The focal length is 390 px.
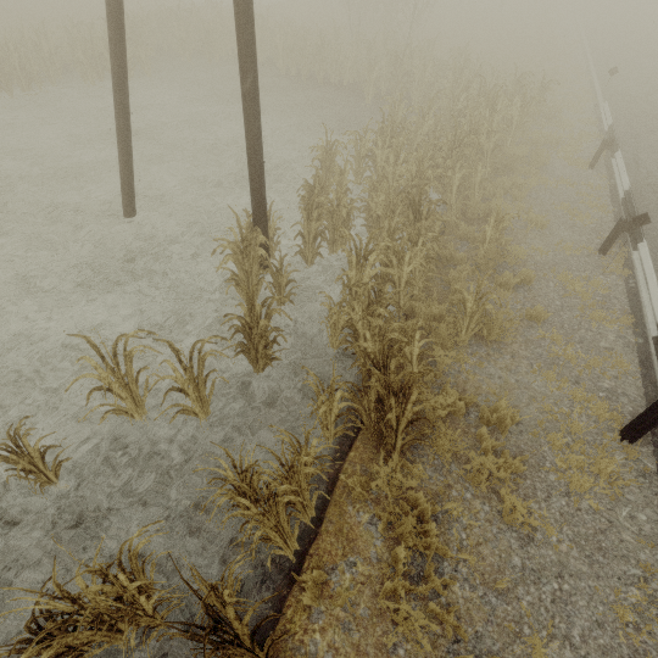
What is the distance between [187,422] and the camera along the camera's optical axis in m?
5.63

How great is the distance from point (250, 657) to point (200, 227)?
324 inches

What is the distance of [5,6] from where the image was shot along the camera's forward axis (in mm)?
23385

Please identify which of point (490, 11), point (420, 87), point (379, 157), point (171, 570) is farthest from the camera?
point (490, 11)

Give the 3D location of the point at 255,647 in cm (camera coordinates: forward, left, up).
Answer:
(339, 65, -279)

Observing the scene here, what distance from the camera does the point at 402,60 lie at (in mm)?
15111

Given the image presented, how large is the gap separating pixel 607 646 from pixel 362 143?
10254 millimetres

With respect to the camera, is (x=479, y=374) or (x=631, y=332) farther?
(x=631, y=332)

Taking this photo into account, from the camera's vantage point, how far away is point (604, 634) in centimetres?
403

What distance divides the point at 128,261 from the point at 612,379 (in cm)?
921

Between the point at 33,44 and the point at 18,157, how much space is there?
6.76 m

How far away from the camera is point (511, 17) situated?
3218 cm

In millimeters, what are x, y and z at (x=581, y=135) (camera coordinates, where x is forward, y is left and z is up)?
(13950, -8819, 6757)

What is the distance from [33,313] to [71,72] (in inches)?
611

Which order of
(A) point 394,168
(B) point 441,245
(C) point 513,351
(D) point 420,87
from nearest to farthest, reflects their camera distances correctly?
(C) point 513,351, (B) point 441,245, (A) point 394,168, (D) point 420,87

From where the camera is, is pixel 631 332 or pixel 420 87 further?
pixel 420 87

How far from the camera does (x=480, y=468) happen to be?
4.86m

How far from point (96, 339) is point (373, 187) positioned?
6440 mm

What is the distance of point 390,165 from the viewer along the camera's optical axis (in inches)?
357

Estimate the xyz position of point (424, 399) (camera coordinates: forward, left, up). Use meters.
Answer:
(5.32, -1.28, -0.95)

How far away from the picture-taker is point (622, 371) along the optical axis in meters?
6.48

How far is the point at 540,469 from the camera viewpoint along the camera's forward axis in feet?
17.1
